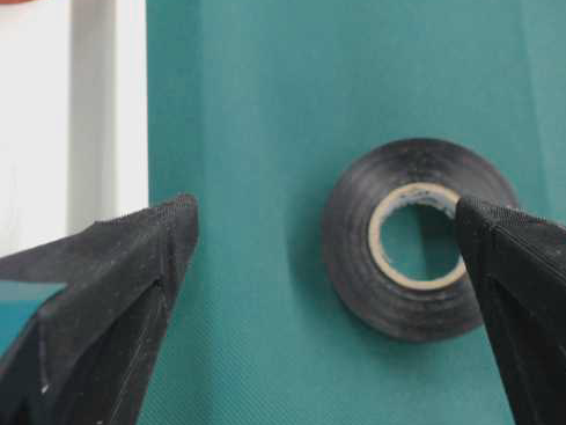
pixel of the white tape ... white tape not visible
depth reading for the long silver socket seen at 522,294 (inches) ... no long silver socket in view
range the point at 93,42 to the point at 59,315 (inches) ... 9
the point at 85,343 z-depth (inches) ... 4
